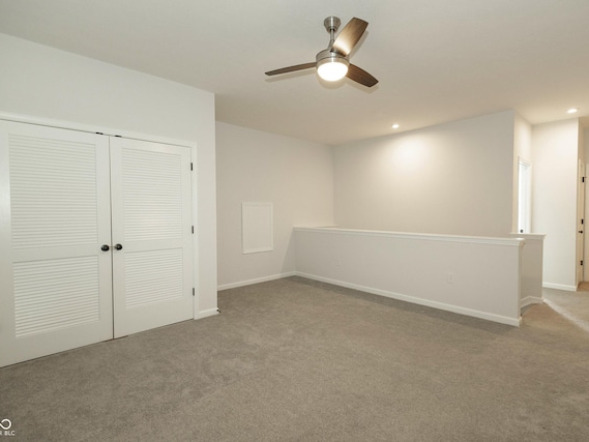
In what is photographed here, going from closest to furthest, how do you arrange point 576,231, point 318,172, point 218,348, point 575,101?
point 218,348 < point 575,101 < point 576,231 < point 318,172

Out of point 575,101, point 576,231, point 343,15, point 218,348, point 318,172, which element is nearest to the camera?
point 343,15

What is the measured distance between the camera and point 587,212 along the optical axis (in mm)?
5030

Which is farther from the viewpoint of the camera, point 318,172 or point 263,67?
point 318,172

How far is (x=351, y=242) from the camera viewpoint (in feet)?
16.3

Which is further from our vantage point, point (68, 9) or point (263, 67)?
point (263, 67)

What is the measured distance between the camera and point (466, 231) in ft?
15.6

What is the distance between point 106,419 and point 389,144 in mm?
5616

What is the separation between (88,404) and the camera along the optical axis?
84.0 inches

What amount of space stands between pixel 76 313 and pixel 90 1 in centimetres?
262

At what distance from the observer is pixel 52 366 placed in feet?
8.68

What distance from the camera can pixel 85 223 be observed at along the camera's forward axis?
119 inches

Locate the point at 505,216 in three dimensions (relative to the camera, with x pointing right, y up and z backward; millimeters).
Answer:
(3120, 62, -4299)

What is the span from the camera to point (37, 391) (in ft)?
7.52

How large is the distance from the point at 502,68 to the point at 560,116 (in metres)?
2.53

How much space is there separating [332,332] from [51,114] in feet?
11.1

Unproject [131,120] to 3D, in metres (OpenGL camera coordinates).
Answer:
(-1.69, 1.05, -3.24)

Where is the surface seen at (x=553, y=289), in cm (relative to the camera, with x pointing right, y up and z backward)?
(431, -114, -482)

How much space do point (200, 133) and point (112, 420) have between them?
9.56ft

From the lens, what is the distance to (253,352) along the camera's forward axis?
2.82 meters

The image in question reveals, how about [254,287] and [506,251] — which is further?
[254,287]

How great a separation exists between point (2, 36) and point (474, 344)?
497 centimetres

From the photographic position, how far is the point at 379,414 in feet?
6.26
